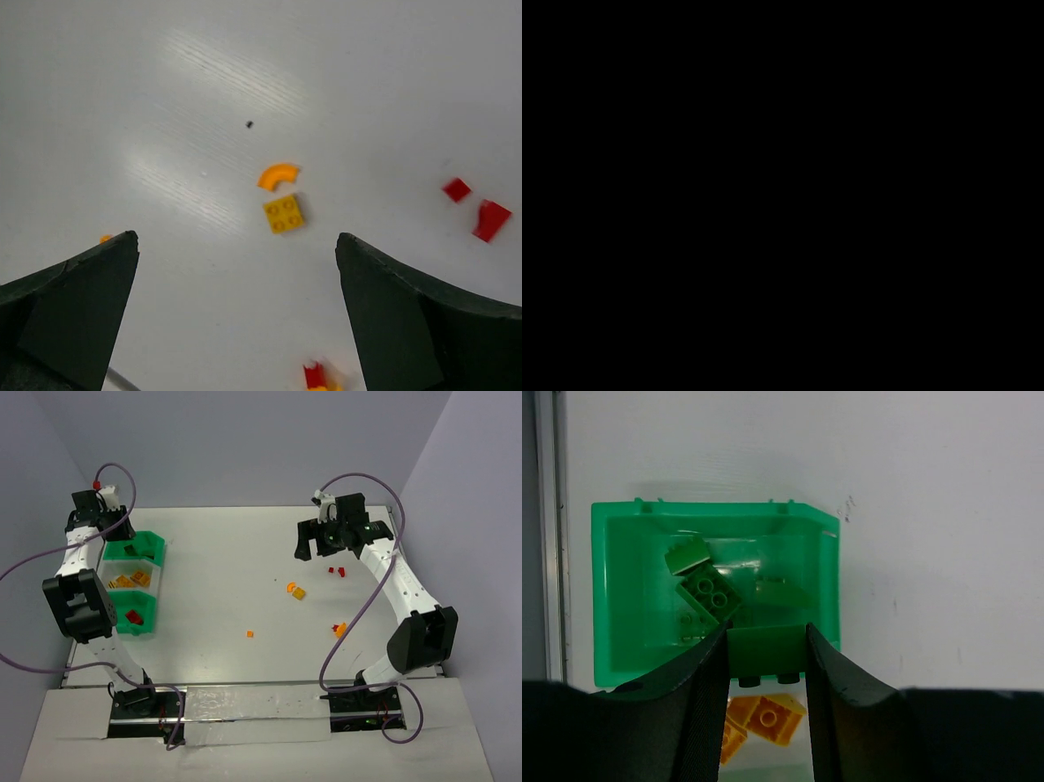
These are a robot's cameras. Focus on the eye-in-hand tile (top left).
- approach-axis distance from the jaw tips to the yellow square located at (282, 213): 0.122 m
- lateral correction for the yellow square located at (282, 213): Right
